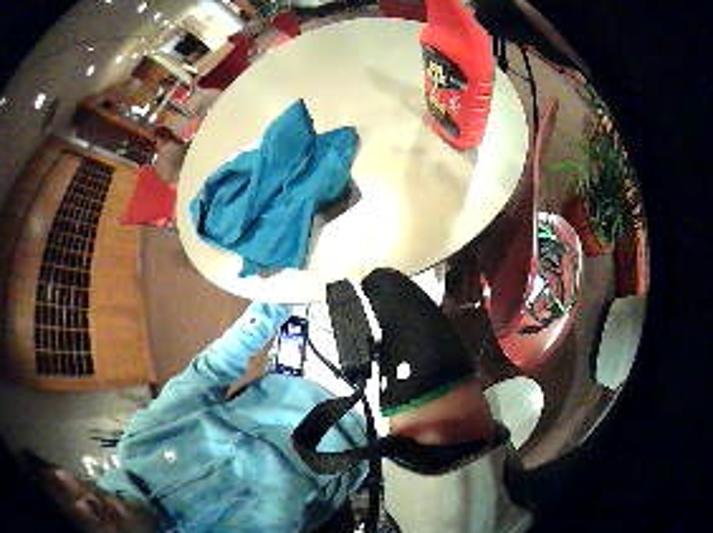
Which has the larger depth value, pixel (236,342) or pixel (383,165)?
Pixel (236,342)
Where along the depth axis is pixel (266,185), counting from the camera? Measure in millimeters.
About 229 mm
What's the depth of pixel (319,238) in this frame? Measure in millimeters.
About 247 mm
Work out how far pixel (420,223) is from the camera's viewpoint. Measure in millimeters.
About 216 mm
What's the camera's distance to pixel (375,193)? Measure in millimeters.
About 238 mm
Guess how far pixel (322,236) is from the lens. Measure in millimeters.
About 246 mm
